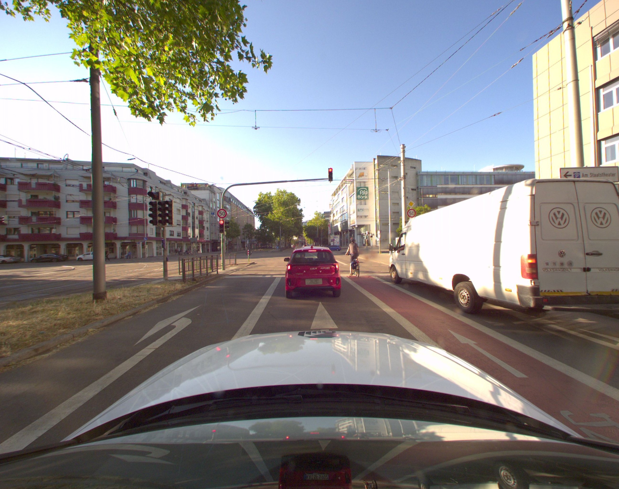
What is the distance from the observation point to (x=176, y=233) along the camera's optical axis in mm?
56559

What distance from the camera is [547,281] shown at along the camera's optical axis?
147 inches

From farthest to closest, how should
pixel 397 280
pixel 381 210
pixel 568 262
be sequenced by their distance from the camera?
pixel 381 210
pixel 397 280
pixel 568 262

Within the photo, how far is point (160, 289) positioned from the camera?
7.42 metres

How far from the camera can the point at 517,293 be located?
3.86 metres

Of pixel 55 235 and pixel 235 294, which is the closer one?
pixel 235 294

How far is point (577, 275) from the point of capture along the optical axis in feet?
12.5

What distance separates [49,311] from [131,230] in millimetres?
45914

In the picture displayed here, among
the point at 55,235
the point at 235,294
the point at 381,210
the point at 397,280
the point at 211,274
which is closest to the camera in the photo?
the point at 235,294

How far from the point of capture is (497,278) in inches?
168

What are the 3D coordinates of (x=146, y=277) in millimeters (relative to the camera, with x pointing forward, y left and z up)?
(12887, 9333, -1877)

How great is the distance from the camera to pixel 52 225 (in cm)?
3989

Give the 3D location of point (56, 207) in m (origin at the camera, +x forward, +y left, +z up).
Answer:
(39.45, 43.83, 5.97)

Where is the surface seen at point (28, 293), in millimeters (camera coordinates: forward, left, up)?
(8843, 10886, -1901)

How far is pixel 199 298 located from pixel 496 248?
7.29 metres

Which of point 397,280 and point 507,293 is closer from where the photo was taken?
point 507,293

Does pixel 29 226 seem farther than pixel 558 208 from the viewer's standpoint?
Yes

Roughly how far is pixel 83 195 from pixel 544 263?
5861 centimetres

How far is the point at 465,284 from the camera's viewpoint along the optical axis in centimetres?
513

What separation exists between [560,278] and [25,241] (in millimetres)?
61933

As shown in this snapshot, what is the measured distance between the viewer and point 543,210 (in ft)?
12.7

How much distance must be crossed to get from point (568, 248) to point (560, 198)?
0.82 meters

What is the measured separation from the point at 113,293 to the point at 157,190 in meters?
5.82
